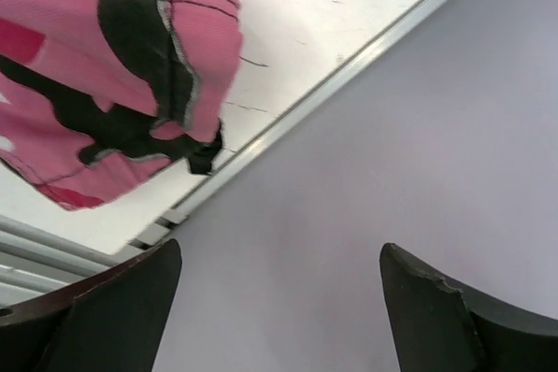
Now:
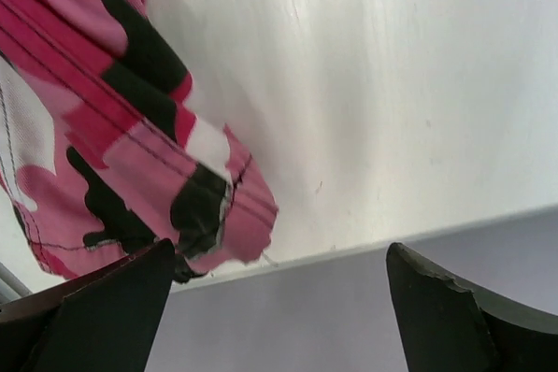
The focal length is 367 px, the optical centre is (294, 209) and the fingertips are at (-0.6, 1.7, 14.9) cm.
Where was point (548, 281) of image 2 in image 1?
out of view
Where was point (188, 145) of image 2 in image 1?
out of view
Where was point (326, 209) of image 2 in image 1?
[310, 9]
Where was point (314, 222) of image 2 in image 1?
[303, 34]
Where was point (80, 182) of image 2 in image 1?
[38, 99]
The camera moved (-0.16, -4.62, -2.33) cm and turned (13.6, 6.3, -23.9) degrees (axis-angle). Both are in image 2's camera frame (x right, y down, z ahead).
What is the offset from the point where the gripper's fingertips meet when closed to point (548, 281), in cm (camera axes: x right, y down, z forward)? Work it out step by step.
Match in image 1: out of view, so can't triangulate
Depth ≈ 23.6 cm
Right of the camera ≈ 16.5 cm
Down from the camera ≈ 4.7 cm
Offset = (right, down, depth) - fingertips = (16.5, 4.7, 23.6) - (-0.6, 1.7, 14.9) = (17.1, 3.0, 8.7) cm
Between the fingers? no
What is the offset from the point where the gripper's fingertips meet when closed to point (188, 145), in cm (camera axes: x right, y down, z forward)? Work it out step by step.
Match in image 1: out of view, so can't triangulate
Depth ≈ 14.4 cm
Right of the camera = (x - centre x) * depth / focal length = (188 - 294) * 14.4 / 367 = -4.2 cm
Down from the camera = (y - centre y) * depth / focal length = (145 - 209) * 14.4 / 367 = -2.5 cm
Offset = (right, down, depth) - fingertips = (-4.2, -2.5, 14.4) - (-0.6, 1.7, 14.9) = (-3.6, -4.2, -0.5) cm
Between the fingers? no
